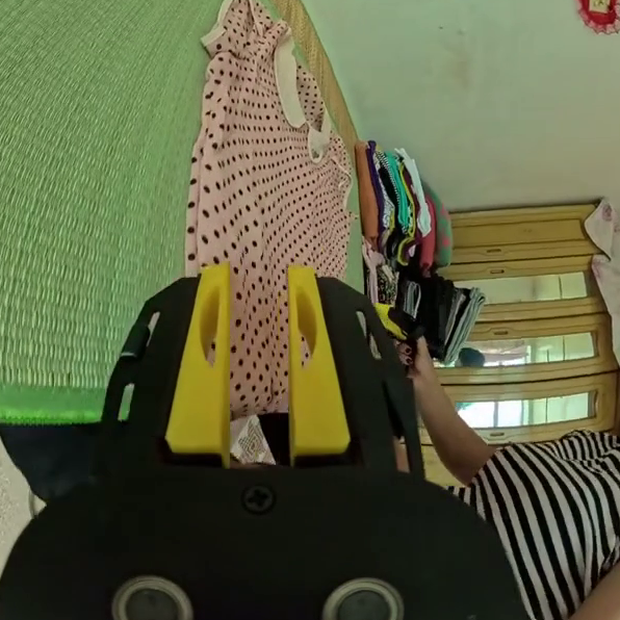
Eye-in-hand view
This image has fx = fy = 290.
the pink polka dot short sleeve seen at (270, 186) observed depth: 54.9 cm
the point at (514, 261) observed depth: 235.7 cm
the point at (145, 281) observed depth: 27.2 cm
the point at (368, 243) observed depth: 155.7 cm
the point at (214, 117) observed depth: 36.9 cm
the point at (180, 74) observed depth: 30.3 cm
